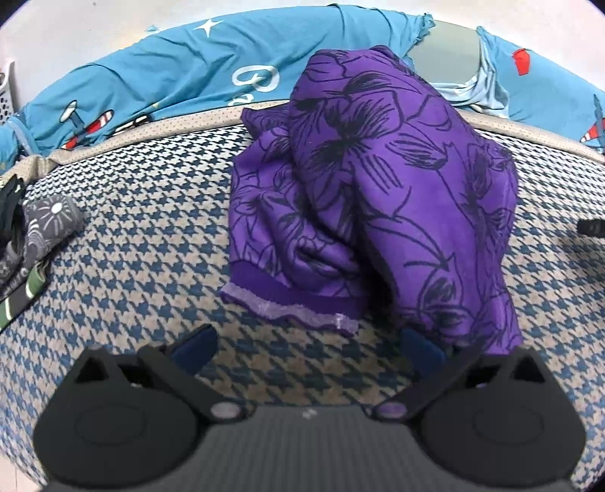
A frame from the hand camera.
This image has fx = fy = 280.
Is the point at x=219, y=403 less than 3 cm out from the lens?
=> No.
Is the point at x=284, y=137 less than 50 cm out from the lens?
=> Yes.
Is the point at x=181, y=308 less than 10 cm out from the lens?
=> No.
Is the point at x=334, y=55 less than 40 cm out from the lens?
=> Yes.
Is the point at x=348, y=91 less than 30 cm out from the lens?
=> Yes.
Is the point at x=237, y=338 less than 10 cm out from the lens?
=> No.
